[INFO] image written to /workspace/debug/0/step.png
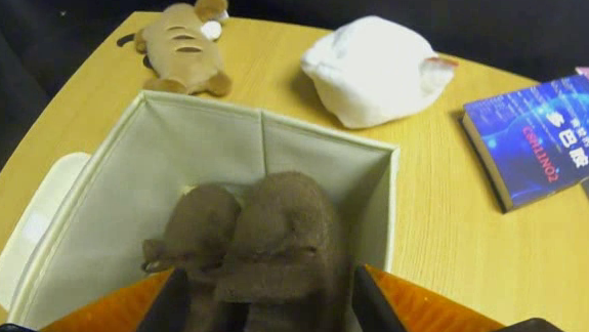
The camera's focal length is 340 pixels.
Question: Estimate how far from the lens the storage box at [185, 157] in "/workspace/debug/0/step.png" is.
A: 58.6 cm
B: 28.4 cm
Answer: B: 28.4 cm

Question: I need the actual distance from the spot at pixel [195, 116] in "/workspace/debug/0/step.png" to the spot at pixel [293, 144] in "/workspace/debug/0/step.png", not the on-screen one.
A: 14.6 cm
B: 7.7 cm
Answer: B: 7.7 cm

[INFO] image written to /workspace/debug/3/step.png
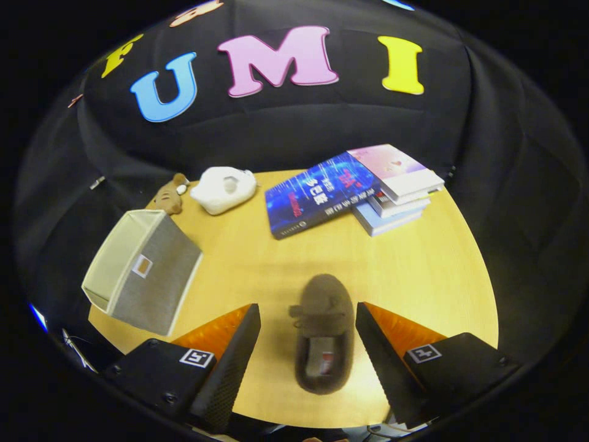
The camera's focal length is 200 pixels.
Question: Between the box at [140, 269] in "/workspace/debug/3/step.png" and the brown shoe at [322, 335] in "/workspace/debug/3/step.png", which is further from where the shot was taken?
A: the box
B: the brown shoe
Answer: A: the box

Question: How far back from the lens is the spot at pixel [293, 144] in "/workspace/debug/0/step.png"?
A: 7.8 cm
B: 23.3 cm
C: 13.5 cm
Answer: B: 23.3 cm

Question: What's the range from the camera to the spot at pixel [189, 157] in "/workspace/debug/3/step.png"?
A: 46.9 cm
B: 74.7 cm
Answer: B: 74.7 cm

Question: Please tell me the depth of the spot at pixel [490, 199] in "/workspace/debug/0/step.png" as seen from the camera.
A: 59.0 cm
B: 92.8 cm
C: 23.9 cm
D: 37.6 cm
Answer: D: 37.6 cm

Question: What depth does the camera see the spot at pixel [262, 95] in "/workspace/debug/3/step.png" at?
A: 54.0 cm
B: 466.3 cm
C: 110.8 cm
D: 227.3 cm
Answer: A: 54.0 cm

